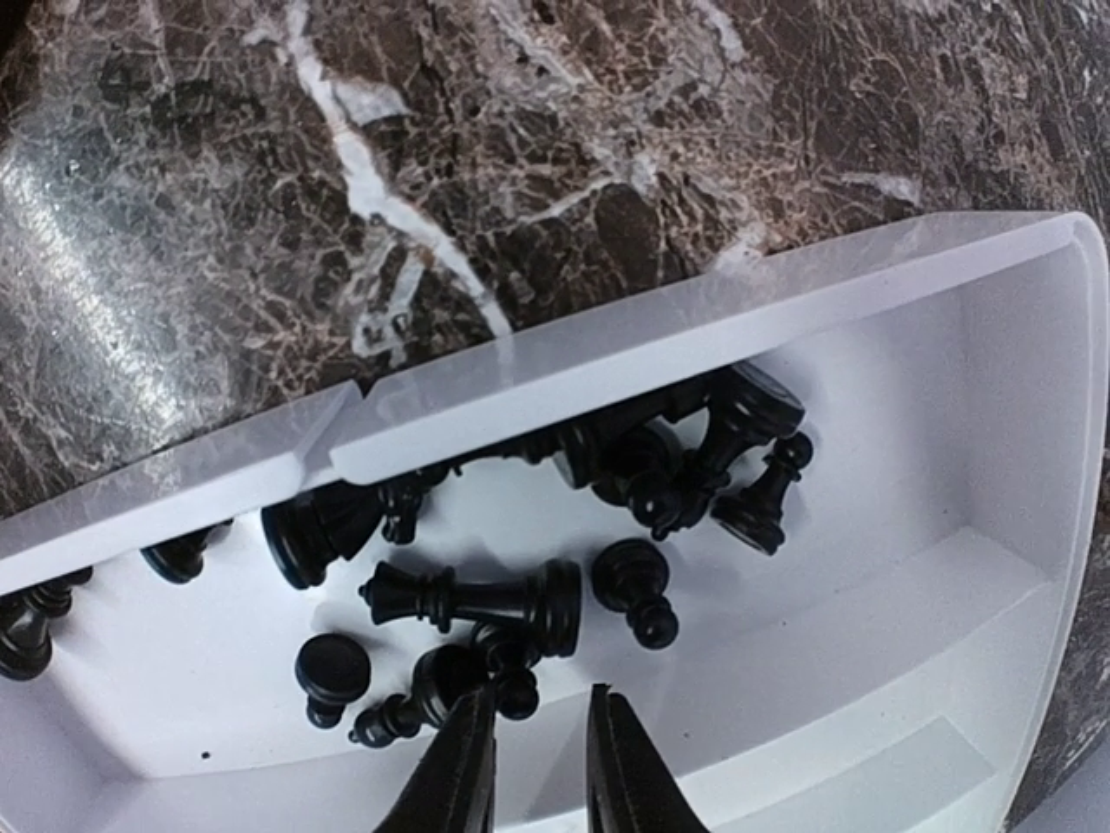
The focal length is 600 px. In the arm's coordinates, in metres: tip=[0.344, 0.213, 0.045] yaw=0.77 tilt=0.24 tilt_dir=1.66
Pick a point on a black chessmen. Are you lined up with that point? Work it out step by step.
Black chessmen: pixel (630, 573)
Where the gripper would land: (527, 656)
Error right in the picture ≈ 0.020 m
Error up in the picture ≈ 0.018 m
Picture right, in the arm's axes = (cos(yaw), sin(yaw)) = (cos(0.77), sin(0.77)) = (0.718, 0.696)
Picture up, in the arm's axes = (-sin(yaw), cos(yaw)) = (-0.696, 0.718)
Move = error right × picture right + error up × picture up = 0.020 × (0.718, 0.696) + 0.018 × (-0.696, 0.718) = (0.002, 0.027) m
New position = tip + move = (0.344, 0.213) + (0.002, 0.027) = (0.346, 0.240) m
Length of the move = √(0.002² + 0.027²) = 0.027 m
Lined up (within 0.02 m)? 0.027 ≥ 0.02, so no
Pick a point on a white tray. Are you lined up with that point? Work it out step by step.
White tray: pixel (854, 684)
Where the gripper would land: (527, 656)
Error right in the picture ≈ 0.065 m
Error up in the picture ≈ -0.005 m
Picture right, in the arm's axes = (cos(yaw), sin(yaw)) = (cos(0.77), sin(0.77)) = (0.718, 0.696)
Picture up, in the arm's axes = (-sin(yaw), cos(yaw)) = (-0.696, 0.718)
Move = error right × picture right + error up × picture up = 0.065 × (0.718, 0.696) + (-0.005) × (-0.696, 0.718) = (0.050, 0.042) m
New position = tip + move = (0.344, 0.213) + (0.050, 0.042) = (0.394, 0.255) m
Length of the move = √(0.050² + 0.042²) = 0.065 m
Lined up (within 0.02 m)? 0.065 ≥ 0.02, so no
